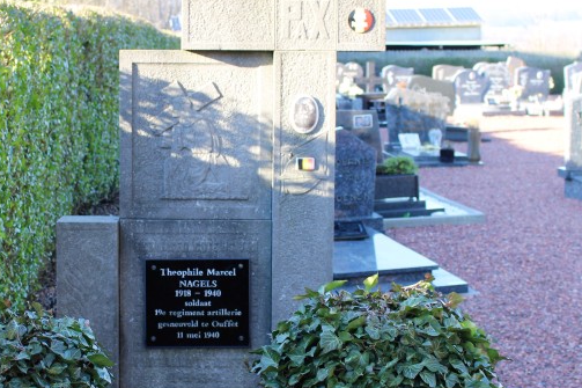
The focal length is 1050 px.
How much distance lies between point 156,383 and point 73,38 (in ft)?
18.0

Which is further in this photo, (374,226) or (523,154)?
(523,154)

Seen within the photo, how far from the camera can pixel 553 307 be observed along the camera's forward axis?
31.2 feet

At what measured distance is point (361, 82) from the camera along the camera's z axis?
26.2 meters

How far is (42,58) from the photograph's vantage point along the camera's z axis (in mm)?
8146

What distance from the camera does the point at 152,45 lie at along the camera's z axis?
17659mm

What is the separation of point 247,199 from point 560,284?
223 inches

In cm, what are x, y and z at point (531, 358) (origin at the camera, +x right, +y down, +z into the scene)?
(178, 123, 795)

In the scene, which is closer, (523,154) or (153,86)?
(153,86)

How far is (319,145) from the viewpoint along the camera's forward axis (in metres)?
5.54

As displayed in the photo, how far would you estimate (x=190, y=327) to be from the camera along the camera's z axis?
558 centimetres

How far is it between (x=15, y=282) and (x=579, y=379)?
12.9ft

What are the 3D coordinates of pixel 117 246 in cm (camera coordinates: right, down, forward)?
(-90, 27, 541)

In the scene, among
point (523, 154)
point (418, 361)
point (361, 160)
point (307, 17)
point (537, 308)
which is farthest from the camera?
point (523, 154)

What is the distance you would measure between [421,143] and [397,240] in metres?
9.58

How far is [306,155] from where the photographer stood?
5551 millimetres

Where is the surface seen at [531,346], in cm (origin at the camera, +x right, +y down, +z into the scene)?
(185, 118, 826)

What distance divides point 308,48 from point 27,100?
2341 millimetres

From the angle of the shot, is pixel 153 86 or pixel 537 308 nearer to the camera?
pixel 153 86

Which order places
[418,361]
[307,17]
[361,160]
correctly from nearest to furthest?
[418,361] → [307,17] → [361,160]

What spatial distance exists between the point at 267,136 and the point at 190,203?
54 centimetres

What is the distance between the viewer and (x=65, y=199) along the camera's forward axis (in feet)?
32.0

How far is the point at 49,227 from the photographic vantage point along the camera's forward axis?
28.5 ft
